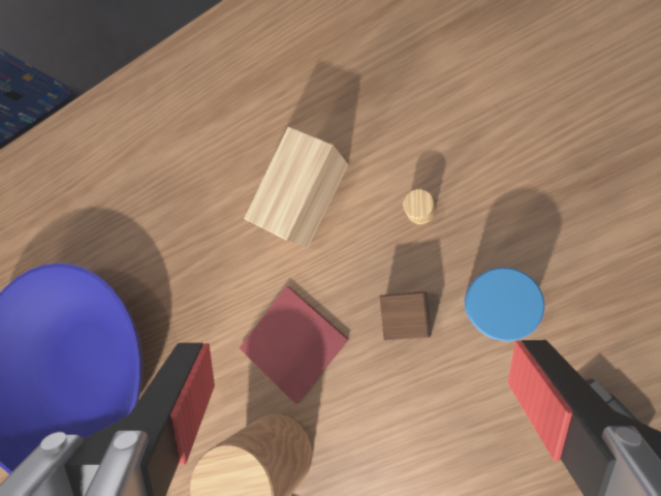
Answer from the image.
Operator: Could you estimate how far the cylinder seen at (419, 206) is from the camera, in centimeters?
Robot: Around 26.3 cm
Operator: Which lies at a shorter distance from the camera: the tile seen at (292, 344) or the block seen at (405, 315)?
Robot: The block
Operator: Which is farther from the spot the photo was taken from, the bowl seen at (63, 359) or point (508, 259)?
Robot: The bowl seen at (63, 359)
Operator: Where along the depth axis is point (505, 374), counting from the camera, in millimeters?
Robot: Around 259 mm
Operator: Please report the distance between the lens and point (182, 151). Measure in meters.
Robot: Around 0.344 m
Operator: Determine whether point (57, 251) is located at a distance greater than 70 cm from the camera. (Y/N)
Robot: N
